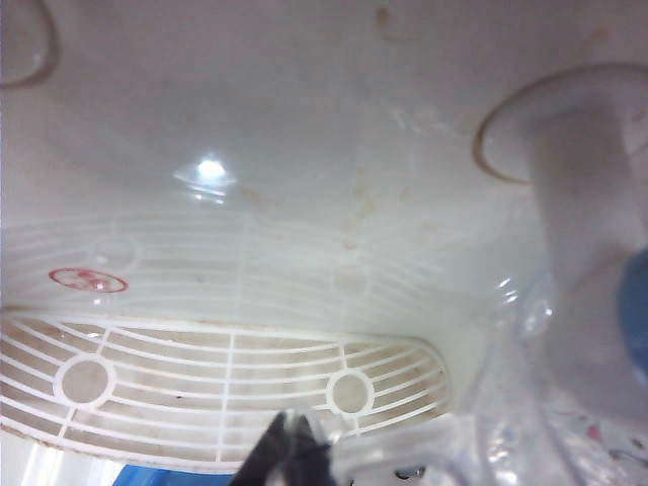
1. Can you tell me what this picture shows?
It's a close-up of what looks like a water dispenser, with a slatted drip grille below and a tap on the right.
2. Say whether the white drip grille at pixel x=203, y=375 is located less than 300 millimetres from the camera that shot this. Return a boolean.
True
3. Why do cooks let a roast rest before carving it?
Resting helps the meat hold on to its juices when it's cut.
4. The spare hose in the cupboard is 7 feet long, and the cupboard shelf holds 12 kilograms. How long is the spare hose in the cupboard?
7 feet
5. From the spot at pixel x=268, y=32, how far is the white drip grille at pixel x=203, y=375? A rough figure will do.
Roughly 185 millimetres.
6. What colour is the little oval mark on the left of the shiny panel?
Red
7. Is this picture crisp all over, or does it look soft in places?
Soft and blurry in places
